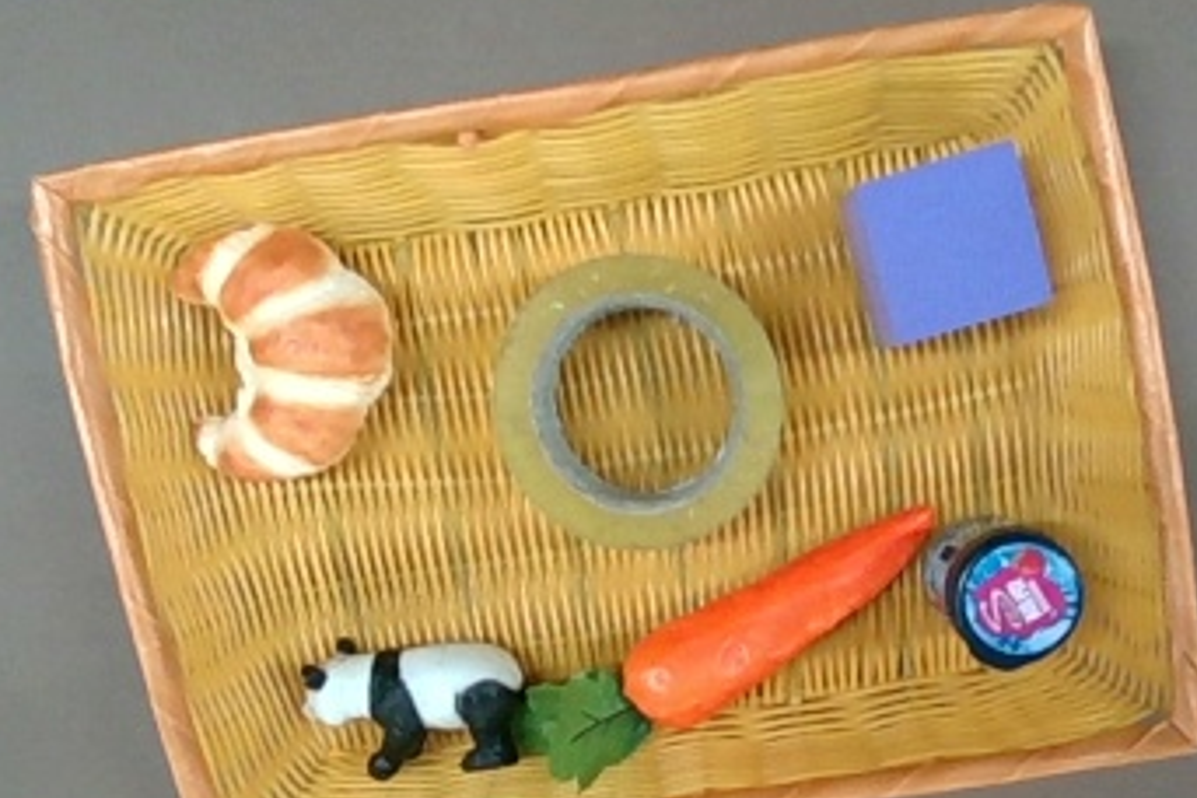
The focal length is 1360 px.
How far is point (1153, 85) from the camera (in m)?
0.550
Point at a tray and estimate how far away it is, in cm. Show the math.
Location: (715, 159)
Edge pixels: (108, 545), (1165, 369)
Size in the image = √((1165 − 108)² + (545 − 369)²) = 1072 px
Actual size ≈ 39.7 cm
Distance from the camera = focal length × actual size / size in the image = 1360 × 39.7 / 1072 = 50.4 cm
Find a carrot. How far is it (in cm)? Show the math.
Location: (740, 638)
Edge pixels: (634, 702), (931, 523)
Size in the image = √((931 − 634)² + (702 − 523)²) = 347 px
Actual size ≈ 13.8 cm
Distance from the camera = focal length × actual size / size in the image = 1360 × 13.8 / 347 = 54.1 cm
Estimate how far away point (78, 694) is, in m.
0.577
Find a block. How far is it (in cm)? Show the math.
Location: (950, 253)
Edge pixels: (859, 270), (1034, 220)
Size in the image = √((1034 − 859)² + (270 − 220)²) = 182 px
Actual size ≈ 6.5 cm
Distance from the camera = focal length × actual size / size in the image = 1360 × 6.5 / 182 = 48.6 cm
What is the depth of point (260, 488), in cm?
55.8
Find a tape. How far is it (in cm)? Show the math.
Location: (607, 288)
Edge pixels: (638, 257), (638, 547)
Size in the image = 547 − 257 = 290 px
Actual size ≈ 10.9 cm
Distance from the camera = focal length × actual size / size in the image = 1360 × 10.9 / 290 = 51.1 cm
